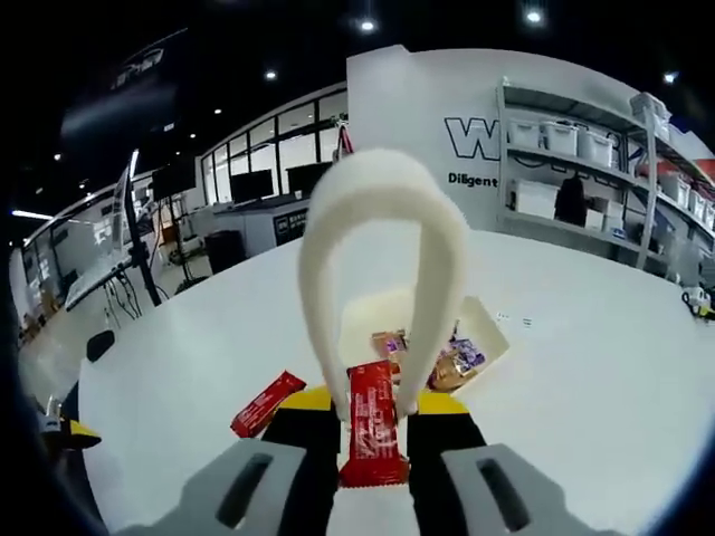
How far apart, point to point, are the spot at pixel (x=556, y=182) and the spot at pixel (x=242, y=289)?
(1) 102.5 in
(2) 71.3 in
(1) 102.5 in
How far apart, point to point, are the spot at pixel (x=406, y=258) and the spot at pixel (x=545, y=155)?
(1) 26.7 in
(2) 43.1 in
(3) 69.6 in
(3) 69.6 in
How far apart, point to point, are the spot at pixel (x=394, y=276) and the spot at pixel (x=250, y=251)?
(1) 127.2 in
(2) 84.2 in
(2) 84.2 in
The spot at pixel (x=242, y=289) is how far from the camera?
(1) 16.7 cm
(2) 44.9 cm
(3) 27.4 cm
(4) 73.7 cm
(2) 44.9 cm
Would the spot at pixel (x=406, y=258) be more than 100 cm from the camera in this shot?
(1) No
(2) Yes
(1) No
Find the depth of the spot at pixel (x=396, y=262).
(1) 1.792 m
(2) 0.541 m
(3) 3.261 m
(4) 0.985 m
(2) 0.541 m
